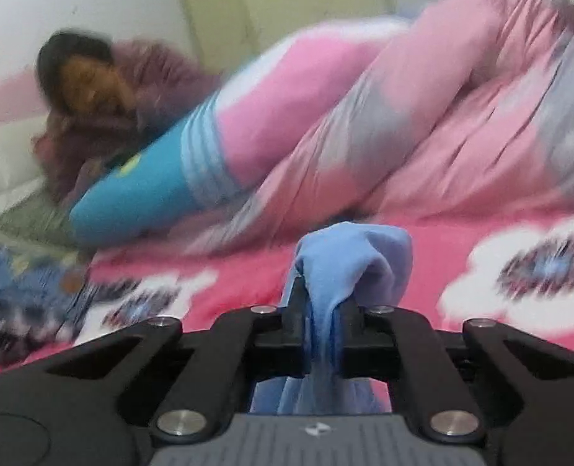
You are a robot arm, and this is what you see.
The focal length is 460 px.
sensor-to-point at [52, 72] distance ... 97 cm
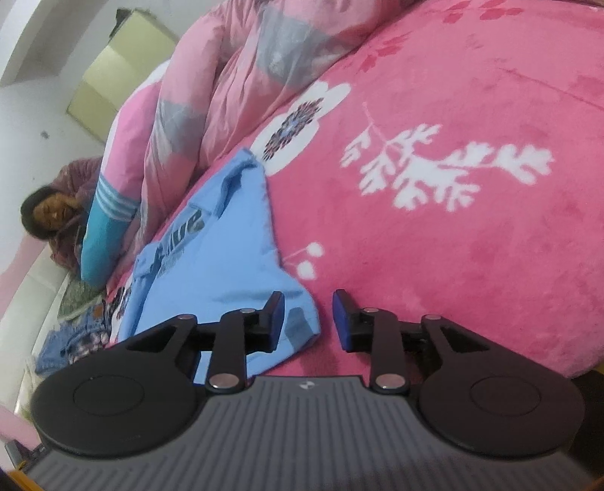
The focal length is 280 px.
sensor-to-point at [313, 355] distance ... 14 cm
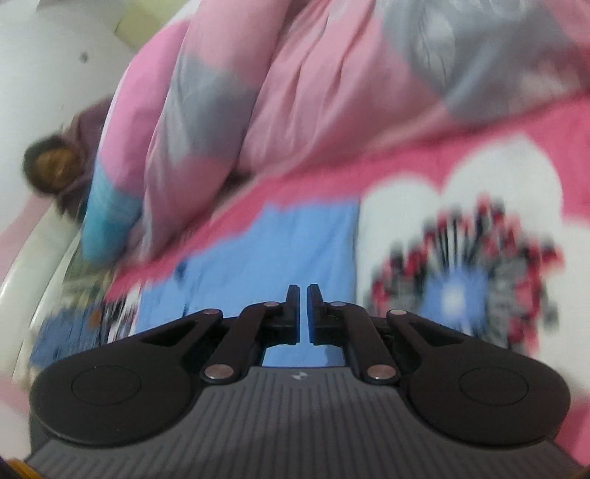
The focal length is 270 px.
sensor-to-point at [174, 25] distance ... 38 cm
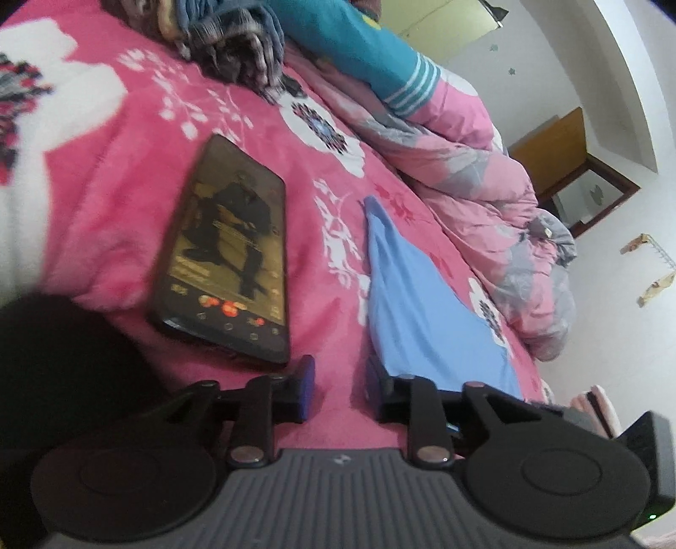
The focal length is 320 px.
sensor-to-point at [453, 236] distance ... 82 cm
